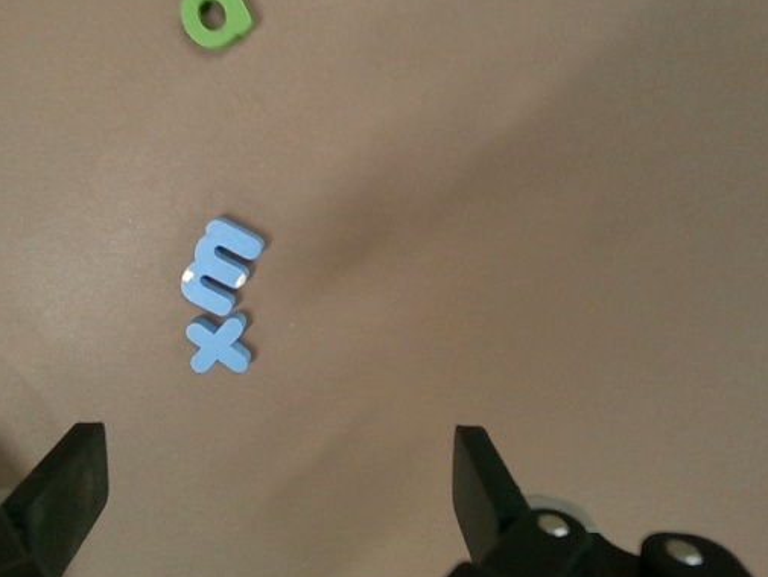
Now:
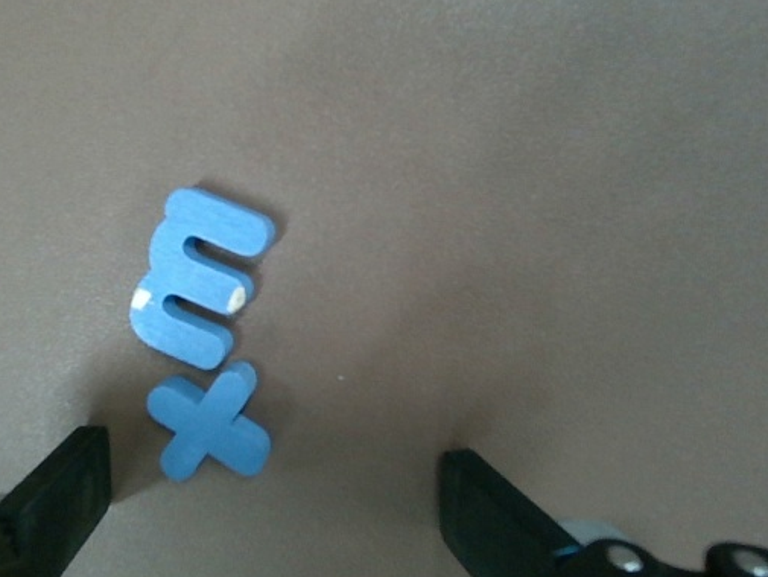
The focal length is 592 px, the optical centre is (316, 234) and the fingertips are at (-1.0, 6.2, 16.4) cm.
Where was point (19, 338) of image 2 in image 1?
[112, 287]
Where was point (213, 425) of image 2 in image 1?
[221, 345]
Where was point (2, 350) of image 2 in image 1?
[102, 294]
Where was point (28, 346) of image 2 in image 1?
[118, 292]
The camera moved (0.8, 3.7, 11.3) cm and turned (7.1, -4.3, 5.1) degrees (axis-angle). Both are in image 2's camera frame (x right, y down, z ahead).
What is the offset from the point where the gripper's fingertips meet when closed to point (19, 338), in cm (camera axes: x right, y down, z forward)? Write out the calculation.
In image 1: (112, 287)
Lens distortion: small
Corrected for the turn = (112, 287) rotated by (-7.1, 4.3, -5.1) degrees = (166, 376)
Parallax in x = 166 - 19 = 147 px
Pixels from centre = 166 - 316 = -150 px
Depth = (focal length · move right - pixels from centre · move ahead) / parallax = (592 · 0.8 - (-150) · 11.3) / 147 = (473.6 - (-1695)) / 147 = 2168.6 / 147 = 14.8 cm
Right of the camera = (x - centre x) · depth / focal length = (19 - 316) · 14.8 / 592 = -7.4 cm
Down from the camera = (y - centre y) · depth / focal length = (338 - 234) · 14.8 / 592 = 2.6 cm
Offset = (right, down, depth) - fingertips = (-7.4, 2.6, 14.8) - (-1.0, 6.2, 16.4) = (-6.4, -3.6, -1.6) cm
Would the fingertips close on that exact spot? no
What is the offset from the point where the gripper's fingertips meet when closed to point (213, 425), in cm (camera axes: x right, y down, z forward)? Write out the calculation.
In image 1: (221, 345)
Lens distortion: small
Corrected for the turn = (221, 345) rotated by (-7.1, 4.3, -5.1) degrees = (278, 428)
Parallax in x = 278 - 213 = 65 px
Pixels from centre = 278 - 316 = -38 px
Depth = (focal length · move right - pixels from centre · move ahead) / parallax = (592 · 0.8 - (-38) · 11.3) / 65 = (473.6 - (-429.4)) / 65 = 903 / 65 = 13.9 cm
Right of the camera = (x - centre x) · depth / focal length = (213 - 316) · 13.9 / 592 = -2.4 cm
Down from the camera = (y - centre y) · depth / focal length = (425 - 234) · 13.9 / 592 = 4.5 cm
Offset = (right, down, depth) - fingertips = (-2.4, 4.5, 13.9) - (-1.0, 6.2, 16.4) = (-1.4, -1.7, -2.5) cm
Would the fingertips close on that exact spot? no
